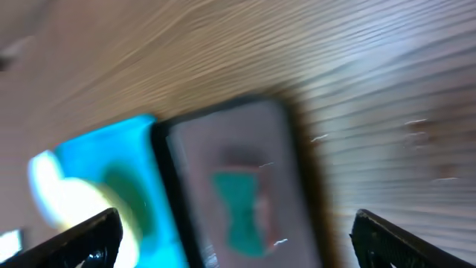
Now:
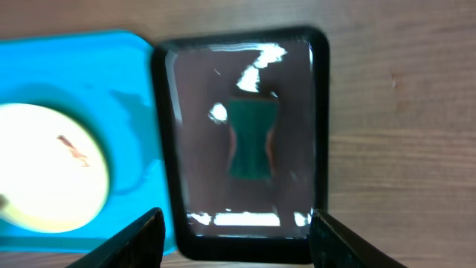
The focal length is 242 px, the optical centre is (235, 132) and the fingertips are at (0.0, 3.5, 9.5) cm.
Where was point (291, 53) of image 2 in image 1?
[256, 118]
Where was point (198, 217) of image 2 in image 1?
out of view
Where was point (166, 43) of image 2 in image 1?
[169, 119]
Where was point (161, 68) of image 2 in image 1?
[162, 143]
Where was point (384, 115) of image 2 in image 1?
[412, 182]
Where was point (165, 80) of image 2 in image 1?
[168, 153]
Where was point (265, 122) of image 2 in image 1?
[247, 193]
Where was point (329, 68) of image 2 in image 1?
[305, 128]
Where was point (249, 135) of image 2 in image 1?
[237, 207]
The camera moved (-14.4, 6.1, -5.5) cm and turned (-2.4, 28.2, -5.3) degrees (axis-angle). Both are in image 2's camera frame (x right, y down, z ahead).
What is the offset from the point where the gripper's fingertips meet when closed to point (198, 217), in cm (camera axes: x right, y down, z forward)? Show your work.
In image 1: out of view, so can't triangulate
Estimated depth ≈ 33.7 cm
Right of the camera ≈ -5.3 cm
Down from the camera ≈ 11.8 cm
Offset = (right, down, depth) − fingertips = (-5.3, 11.8, 33.7) − (0.0, 3.5, 9.5) = (-5.3, 8.3, 24.2) cm
If I closed now, would that point be between the fingertips? no
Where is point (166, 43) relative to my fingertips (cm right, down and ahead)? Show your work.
In image 1: (169, 119)
Lens distortion: small
Corrected for the turn = (169, 119) rotated by (2.4, -28.2, 5.3) degrees = (8, 88)
Shift in x = 8 − 166 = -158 px
Pixels from centre = 8 − 235 = -227 px
Depth = (focal length × move right − pixels from centre × move ahead) / shift = (242 × (-14.4) − (-227) × (-5.5)) / (-158) = (-3484.8 − 1248.5) / (-158) = -4733.3 / (-158) = 30.0 cm
Right of the camera = (x − centre x) × depth / focal length = (166 − 235) × 30.0 / 242 = -8.6 cm
Down from the camera = (y − centre y) × depth / focal length = (43 − 132) × 30.0 / 242 = -11.0 cm
Offset = (right, down, depth) − fingertips = (-8.6, -11.0, 30.0) − (0.0, 3.5, 9.5) = (-8.6, -14.5, 20.5) cm
If I closed now, would that point be between the fingertips? no
